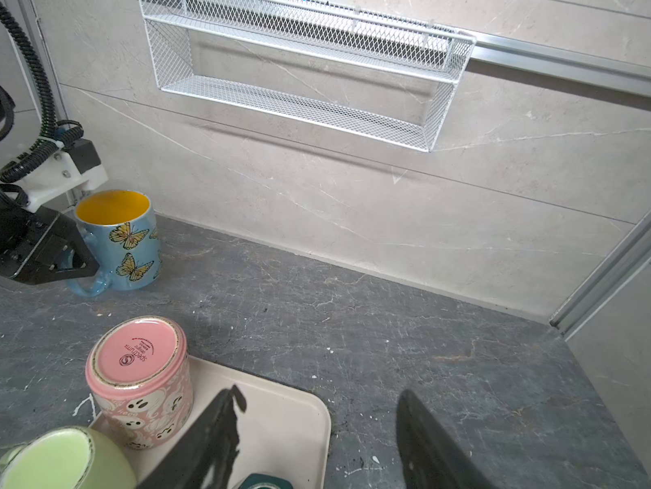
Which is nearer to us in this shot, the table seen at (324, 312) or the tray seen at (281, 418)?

The tray

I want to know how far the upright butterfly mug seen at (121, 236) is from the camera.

~339 mm

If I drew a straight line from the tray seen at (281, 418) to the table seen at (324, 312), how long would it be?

~190 mm

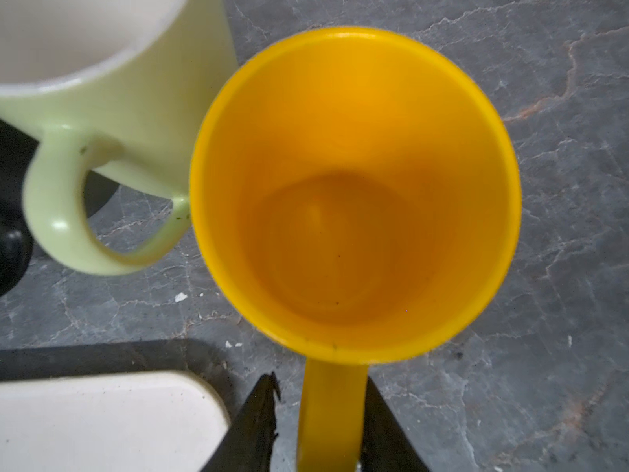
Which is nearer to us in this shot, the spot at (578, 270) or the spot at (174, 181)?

The spot at (174, 181)

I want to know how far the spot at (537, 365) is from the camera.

~151 mm

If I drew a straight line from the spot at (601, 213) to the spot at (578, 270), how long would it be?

~42 mm

